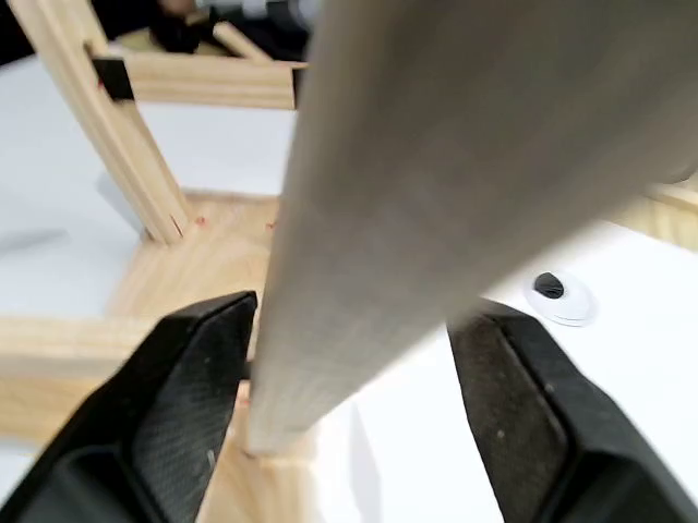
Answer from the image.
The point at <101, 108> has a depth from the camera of 19.6 centimetres.
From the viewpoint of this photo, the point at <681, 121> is 3.6 centimetres away.
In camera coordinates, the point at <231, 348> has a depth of 8.1 centimetres.
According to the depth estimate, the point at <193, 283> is 24.2 centimetres from the camera.
